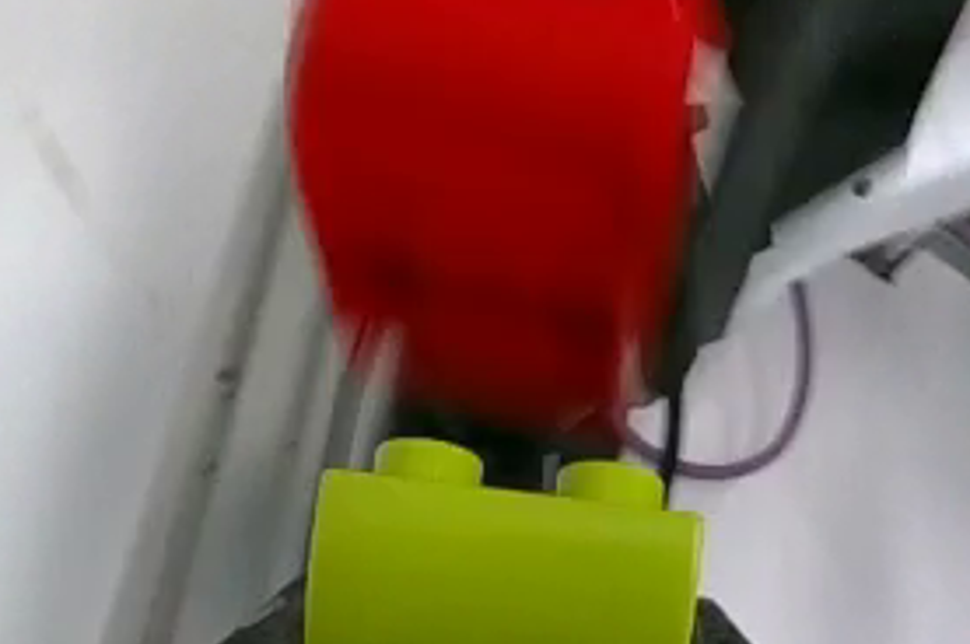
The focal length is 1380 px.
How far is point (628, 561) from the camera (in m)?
0.113
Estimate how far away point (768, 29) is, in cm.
15.0
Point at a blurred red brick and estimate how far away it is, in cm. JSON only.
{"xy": [499, 141], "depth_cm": 11.1}
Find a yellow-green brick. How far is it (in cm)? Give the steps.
Location: (499, 621)
Opposite edges: (307, 590), (693, 637)
Span in the image = √((693 - 307)² + (637 - 590)²) = 389 px
True span ≈ 3.3 cm
Distance from the camera = focal length · true span / span in the image = 1380 · 3.3 / 389 = 11.7 cm
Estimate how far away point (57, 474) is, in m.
0.437
